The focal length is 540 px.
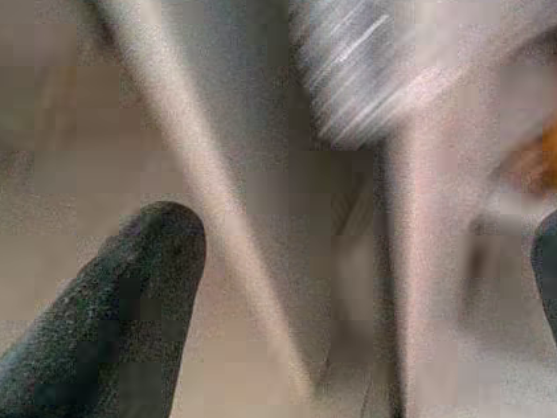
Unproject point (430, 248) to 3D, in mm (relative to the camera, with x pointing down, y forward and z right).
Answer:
(23, 318, 92)

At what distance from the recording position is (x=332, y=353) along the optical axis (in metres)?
0.739

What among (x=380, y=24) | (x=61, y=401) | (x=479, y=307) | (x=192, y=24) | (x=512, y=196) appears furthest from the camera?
(x=479, y=307)

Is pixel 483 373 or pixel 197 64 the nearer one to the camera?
pixel 197 64

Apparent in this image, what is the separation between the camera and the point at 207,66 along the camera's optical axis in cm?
34.5

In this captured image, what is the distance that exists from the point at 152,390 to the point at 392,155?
0.164 metres

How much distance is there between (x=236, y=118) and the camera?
1.266ft

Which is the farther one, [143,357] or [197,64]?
[197,64]

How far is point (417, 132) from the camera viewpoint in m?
0.212

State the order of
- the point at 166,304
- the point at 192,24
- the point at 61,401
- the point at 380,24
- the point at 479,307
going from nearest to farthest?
the point at 61,401, the point at 166,304, the point at 380,24, the point at 192,24, the point at 479,307

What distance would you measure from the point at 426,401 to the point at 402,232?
0.328 meters

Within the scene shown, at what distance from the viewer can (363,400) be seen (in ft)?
2.339

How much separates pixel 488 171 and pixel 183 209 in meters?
0.326

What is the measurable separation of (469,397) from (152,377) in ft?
1.931

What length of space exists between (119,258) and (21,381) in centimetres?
2.2

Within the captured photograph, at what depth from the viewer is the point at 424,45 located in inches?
7.09

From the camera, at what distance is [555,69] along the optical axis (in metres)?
0.352

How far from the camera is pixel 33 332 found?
68 millimetres

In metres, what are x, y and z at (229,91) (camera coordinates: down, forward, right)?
(-0.079, 0.372, -0.032)

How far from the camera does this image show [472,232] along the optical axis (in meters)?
0.420

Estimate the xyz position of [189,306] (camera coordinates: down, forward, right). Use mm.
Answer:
(17, 99, -16)

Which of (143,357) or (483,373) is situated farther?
(483,373)
